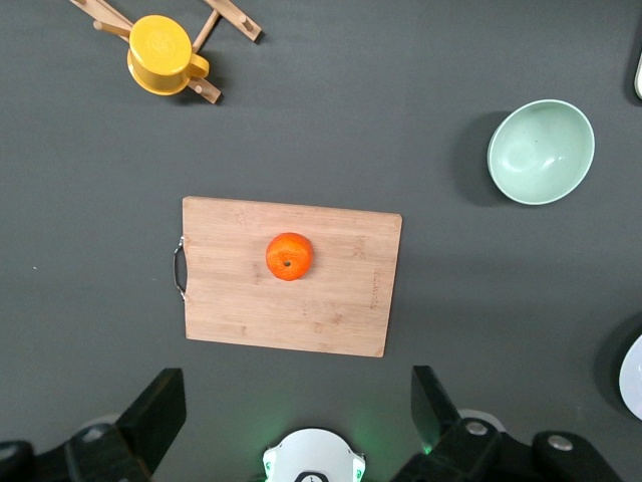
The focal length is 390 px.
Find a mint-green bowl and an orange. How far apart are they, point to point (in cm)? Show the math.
Mint-green bowl: at (543, 146), depth ≈ 54.4 cm
Orange: at (288, 253), depth ≈ 53.9 cm
Offset in the image plane ≈ 38.9 cm
Depth offset = 54.4 − 53.9 = 0.5 cm
Straight-line distance = √(offset in the image plane² + depth offset²) = √(38.9² + 0.5²) = 38.9 cm
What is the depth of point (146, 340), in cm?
66.5
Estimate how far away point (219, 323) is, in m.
0.639
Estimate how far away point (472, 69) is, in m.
0.532
